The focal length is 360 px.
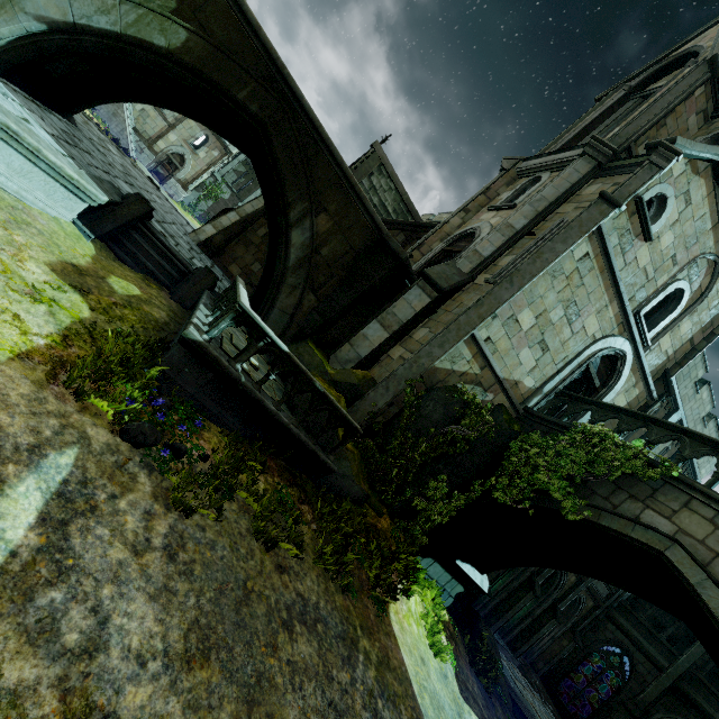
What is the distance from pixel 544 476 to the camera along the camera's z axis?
28.7ft

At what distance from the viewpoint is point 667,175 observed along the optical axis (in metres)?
10.3

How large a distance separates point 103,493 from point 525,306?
9.91m

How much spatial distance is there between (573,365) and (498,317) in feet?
11.4

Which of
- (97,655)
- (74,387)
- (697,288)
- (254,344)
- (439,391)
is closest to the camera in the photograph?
(97,655)

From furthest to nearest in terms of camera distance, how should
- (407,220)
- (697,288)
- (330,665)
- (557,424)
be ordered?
(407,220) → (697,288) → (557,424) → (330,665)

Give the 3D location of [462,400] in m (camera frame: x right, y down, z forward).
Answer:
(2.67, 1.06, 9.33)

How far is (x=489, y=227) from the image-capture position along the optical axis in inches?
512

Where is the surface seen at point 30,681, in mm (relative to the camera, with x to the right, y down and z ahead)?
(-2192, 2147, 2398)

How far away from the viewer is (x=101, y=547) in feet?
11.1

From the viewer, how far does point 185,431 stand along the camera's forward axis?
222 inches

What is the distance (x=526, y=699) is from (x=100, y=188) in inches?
864

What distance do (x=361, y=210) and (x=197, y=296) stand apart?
501 cm

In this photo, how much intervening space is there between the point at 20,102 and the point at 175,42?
3.34 metres

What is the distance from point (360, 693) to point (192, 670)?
2751 millimetres

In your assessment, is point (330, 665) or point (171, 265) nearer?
point (330, 665)

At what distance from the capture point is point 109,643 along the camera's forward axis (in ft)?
9.59

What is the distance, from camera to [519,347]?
10.3 meters

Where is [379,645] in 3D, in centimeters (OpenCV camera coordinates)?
(33, 475, 598)

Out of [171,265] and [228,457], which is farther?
[171,265]

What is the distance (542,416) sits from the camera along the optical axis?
10406 mm

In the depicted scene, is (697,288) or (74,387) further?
(697,288)

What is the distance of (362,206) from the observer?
10.0 m
